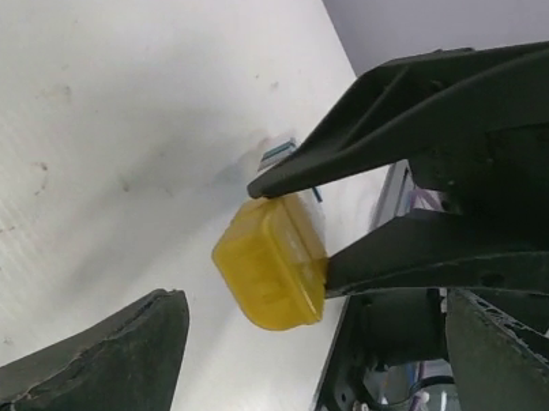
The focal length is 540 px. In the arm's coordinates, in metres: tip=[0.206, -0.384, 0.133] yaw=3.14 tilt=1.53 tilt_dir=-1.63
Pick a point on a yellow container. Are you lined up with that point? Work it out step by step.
Yellow container: pixel (267, 256)
Where the gripper would land, going straight down: (52, 372)
Offset right in the picture ≈ 0.004 m
Offset up in the picture ≈ 0.023 m
Picture right, in the arm's axes = (cos(yaw), sin(yaw)) = (cos(3.14), sin(3.14)) = (-1.000, 0.002)
Picture up, in the arm's axes = (-sin(yaw), cos(yaw)) = (-0.002, -1.000)
Move = offset right · picture right + offset up · picture up = 0.004 · (-1.000, 0.002) + 0.023 · (-0.002, -1.000) = (-0.004, -0.023) m
Goal = tip + move = (0.206, -0.384) + (-0.004, -0.023) = (0.202, -0.407) m
Distance to move = √((-0.004)² + (-0.023)²) = 0.023 m
Lined up (within 0.02 m)? 0.023 ≥ 0.02, so no
